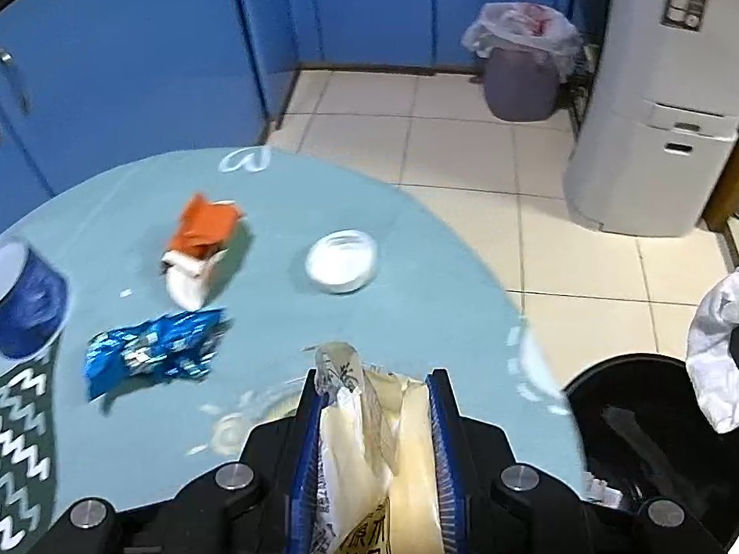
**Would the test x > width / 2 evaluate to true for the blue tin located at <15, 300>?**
no

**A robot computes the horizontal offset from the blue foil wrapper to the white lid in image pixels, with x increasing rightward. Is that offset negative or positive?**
positive

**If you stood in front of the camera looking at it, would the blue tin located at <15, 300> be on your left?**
no

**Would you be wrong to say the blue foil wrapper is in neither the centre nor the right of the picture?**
no

